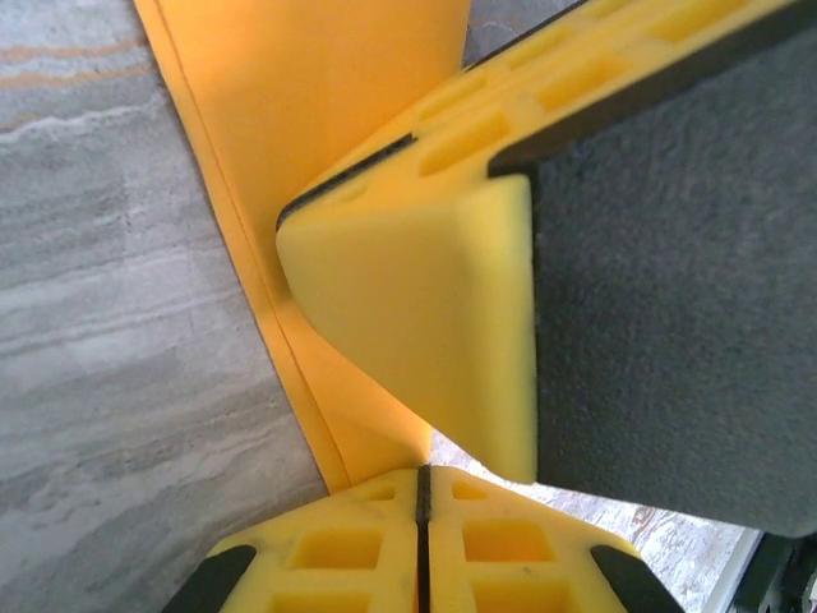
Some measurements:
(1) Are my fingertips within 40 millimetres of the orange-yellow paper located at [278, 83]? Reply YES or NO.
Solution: NO.
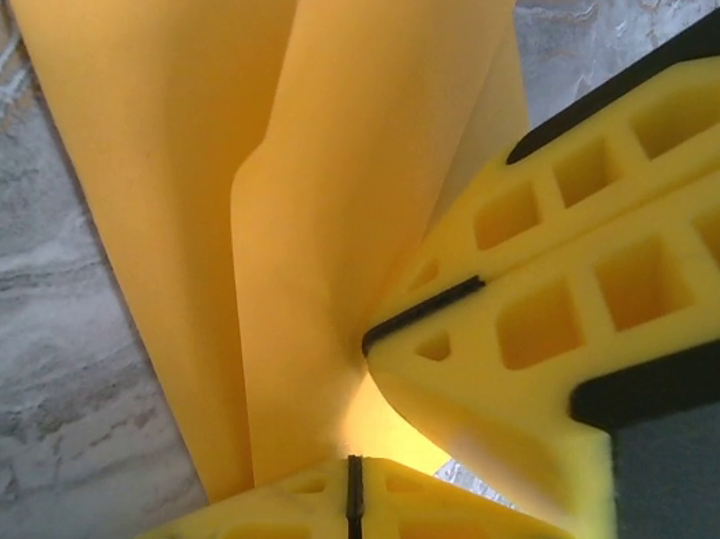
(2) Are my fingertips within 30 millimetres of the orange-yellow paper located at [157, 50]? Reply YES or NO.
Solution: NO.
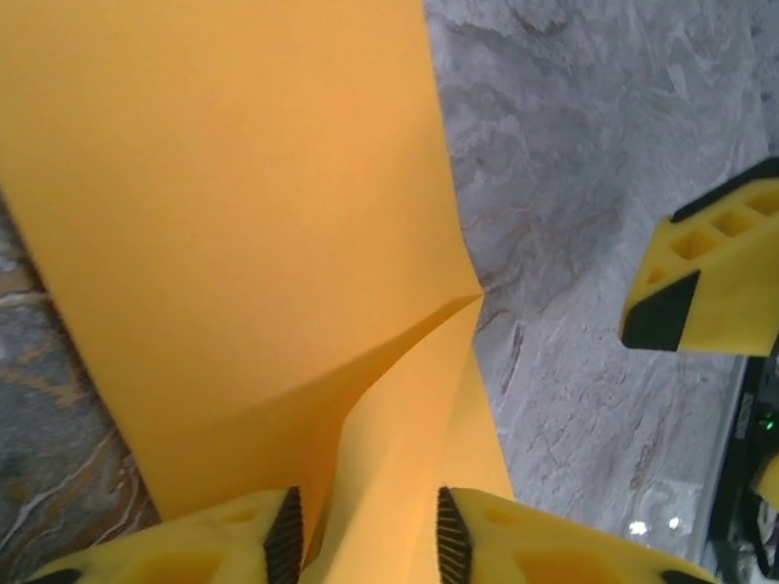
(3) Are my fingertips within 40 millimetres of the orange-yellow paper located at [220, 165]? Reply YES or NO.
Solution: NO.
